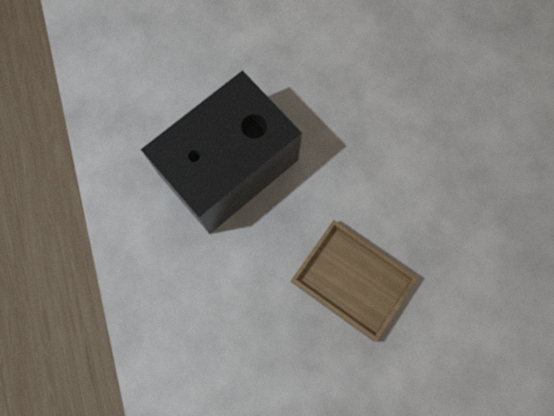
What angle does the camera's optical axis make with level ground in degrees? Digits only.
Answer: 76
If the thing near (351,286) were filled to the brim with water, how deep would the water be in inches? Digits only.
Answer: 0.4
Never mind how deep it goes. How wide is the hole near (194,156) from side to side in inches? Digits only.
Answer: 0.5
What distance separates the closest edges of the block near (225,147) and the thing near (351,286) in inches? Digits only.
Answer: 3.1
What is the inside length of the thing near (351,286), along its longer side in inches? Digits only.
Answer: 3.8
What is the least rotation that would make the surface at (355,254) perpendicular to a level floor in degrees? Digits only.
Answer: 90
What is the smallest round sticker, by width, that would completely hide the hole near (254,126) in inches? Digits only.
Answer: 1.0
